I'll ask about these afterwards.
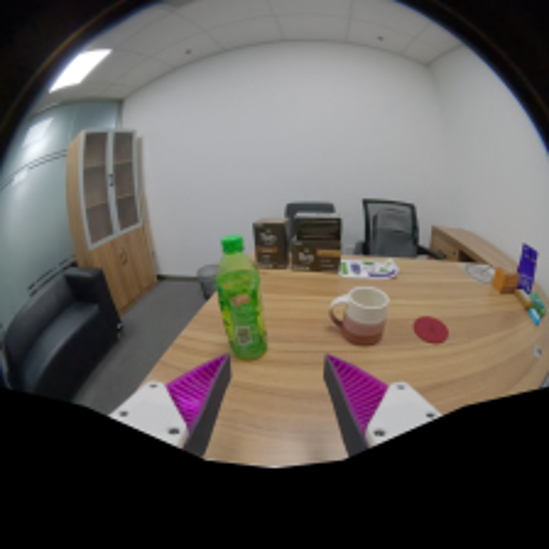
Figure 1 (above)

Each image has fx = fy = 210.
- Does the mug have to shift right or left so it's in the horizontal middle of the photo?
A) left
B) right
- A
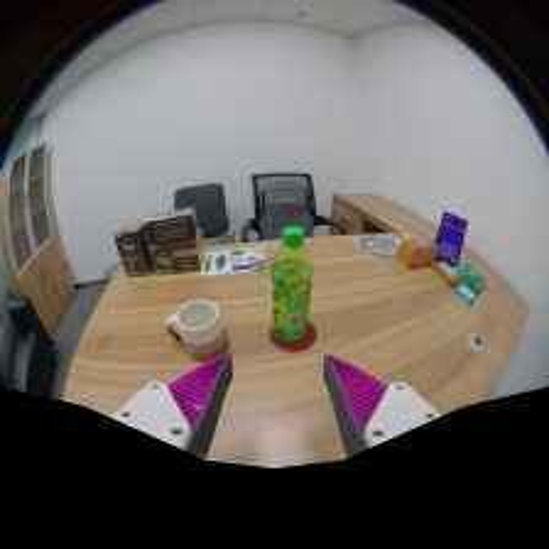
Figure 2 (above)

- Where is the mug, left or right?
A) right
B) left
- B
